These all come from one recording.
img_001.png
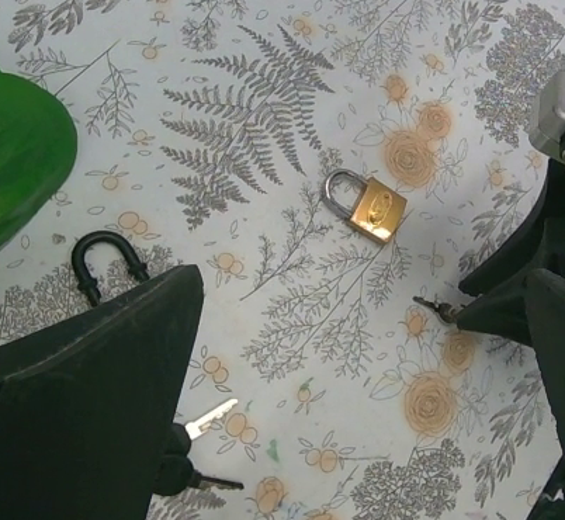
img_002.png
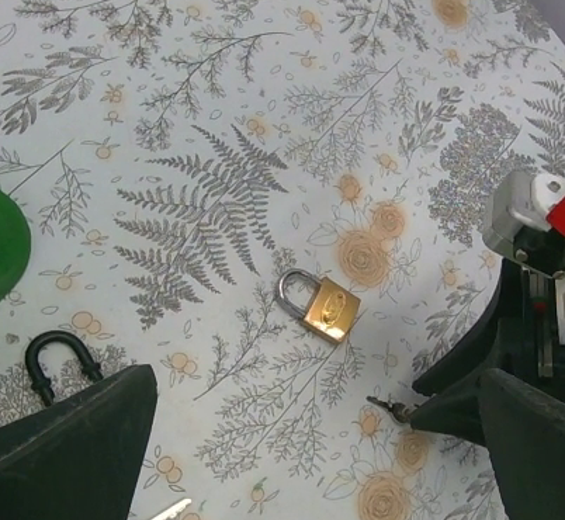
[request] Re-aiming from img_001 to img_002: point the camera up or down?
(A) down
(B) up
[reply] (B) up
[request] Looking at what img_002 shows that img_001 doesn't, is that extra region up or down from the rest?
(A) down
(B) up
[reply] (B) up
